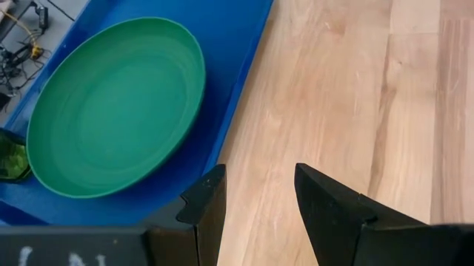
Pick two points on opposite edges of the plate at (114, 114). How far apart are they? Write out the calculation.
Physical size ≈ 24.8 cm
Edge pixels: (42, 183), (191, 34)
Size in the image = sqrt((191 - 42)^2 + (183 - 34)^2) = 211 px
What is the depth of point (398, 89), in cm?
24.5
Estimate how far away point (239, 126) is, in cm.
28.0
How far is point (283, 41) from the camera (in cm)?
31.3
